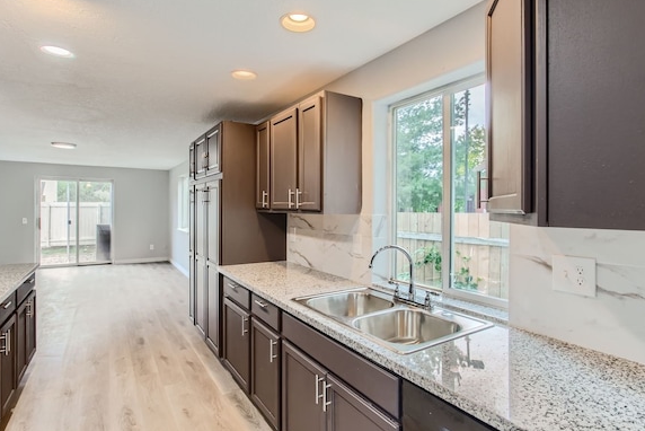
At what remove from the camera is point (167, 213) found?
8.71m

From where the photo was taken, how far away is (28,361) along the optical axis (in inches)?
111

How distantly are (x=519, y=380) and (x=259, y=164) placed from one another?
8.22ft

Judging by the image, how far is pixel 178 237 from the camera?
7.72m

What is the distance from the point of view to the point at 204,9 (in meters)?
1.67

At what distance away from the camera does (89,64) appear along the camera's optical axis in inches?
89.3

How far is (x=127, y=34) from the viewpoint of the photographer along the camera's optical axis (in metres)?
1.88

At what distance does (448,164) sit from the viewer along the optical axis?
2.00 metres

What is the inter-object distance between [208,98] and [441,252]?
2.27m

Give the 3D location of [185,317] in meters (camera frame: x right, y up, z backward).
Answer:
(-1.72, -1.28, -4.40)

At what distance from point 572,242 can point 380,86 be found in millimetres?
1410

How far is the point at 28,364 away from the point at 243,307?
205 centimetres

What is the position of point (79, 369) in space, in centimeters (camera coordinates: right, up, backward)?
(-208, -132, -297)

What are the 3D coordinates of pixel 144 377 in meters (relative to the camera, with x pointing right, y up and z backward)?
(-1.46, -1.33, -2.86)

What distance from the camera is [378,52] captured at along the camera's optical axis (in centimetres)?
217

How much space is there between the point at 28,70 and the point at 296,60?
6.00ft

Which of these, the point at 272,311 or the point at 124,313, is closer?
the point at 272,311

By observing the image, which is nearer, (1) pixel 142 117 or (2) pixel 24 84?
(2) pixel 24 84

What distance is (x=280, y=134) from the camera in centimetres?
274

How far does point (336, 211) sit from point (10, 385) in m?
2.43

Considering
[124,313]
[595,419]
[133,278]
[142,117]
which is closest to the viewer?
[595,419]

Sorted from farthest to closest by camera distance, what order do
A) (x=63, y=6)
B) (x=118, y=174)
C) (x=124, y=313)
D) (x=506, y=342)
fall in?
(x=118, y=174)
(x=124, y=313)
(x=63, y=6)
(x=506, y=342)

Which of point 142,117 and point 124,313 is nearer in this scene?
point 142,117
